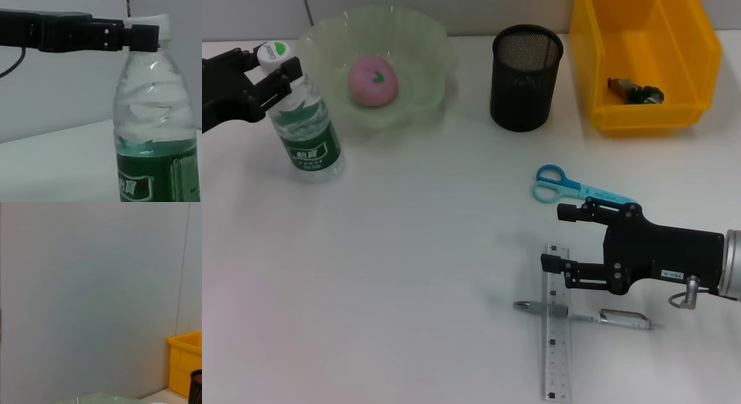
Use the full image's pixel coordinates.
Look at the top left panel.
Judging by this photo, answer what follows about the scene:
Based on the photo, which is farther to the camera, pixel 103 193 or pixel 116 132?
pixel 103 193

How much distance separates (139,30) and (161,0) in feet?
1.414

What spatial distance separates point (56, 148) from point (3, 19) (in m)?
0.384

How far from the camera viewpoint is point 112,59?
92.7 cm

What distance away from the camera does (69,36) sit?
0.439 meters

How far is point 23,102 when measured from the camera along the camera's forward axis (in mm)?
876

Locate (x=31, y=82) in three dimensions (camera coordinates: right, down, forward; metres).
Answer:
(-0.096, -0.026, 0.876)

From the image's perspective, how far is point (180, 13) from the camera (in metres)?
0.817

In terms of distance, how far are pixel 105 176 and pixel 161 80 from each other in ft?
0.840

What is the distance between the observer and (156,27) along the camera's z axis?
42.9 centimetres

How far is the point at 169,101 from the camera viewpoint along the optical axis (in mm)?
435

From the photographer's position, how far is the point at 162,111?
434mm

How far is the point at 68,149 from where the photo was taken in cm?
79.6

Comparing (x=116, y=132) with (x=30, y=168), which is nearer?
(x=116, y=132)

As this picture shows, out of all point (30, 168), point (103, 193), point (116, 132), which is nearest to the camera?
point (116, 132)

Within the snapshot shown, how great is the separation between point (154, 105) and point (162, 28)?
0.171ft

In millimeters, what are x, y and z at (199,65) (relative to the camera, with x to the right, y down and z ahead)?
(122, -44, 804)

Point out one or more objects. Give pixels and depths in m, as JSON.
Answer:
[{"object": "bottle", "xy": [155, 170], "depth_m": 0.436}]
